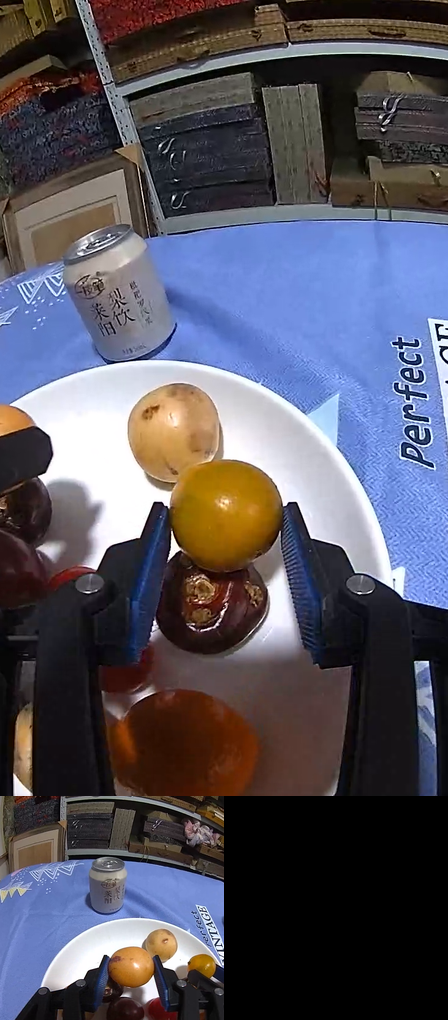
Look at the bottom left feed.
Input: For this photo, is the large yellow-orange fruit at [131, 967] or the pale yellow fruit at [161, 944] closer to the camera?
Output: large yellow-orange fruit
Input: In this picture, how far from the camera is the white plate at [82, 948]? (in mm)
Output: 161
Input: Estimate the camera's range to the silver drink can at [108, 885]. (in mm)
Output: 191
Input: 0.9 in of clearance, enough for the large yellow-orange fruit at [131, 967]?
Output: no
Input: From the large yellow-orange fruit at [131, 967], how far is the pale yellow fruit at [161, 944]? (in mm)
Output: 77
